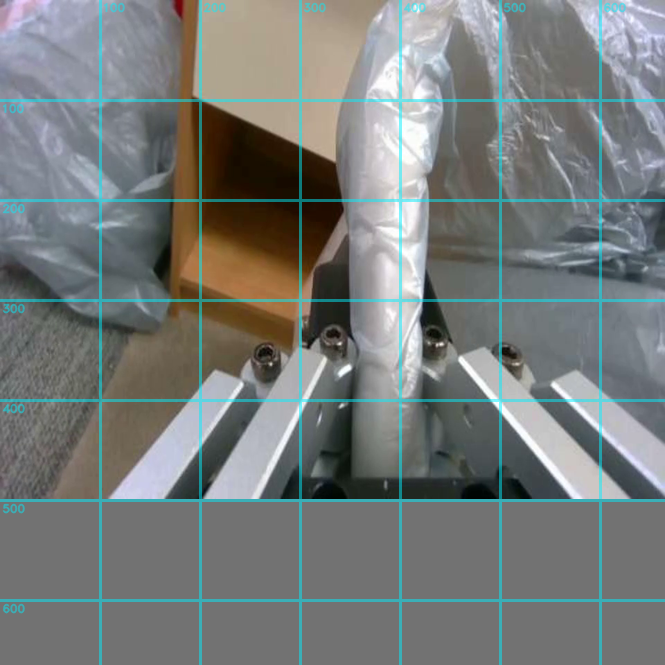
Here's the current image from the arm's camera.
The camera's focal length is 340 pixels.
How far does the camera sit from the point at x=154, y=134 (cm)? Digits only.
43.1
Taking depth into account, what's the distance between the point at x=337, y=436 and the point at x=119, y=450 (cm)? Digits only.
40.3
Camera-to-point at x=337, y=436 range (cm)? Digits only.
9.9
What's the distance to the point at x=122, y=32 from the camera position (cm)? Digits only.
40.5
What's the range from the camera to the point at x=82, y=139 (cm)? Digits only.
38.7
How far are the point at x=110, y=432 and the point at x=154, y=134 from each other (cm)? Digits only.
27.6
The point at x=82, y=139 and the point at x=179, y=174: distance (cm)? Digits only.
12.0
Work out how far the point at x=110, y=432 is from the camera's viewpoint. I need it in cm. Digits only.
39.5
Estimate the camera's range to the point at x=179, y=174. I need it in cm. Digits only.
38.0
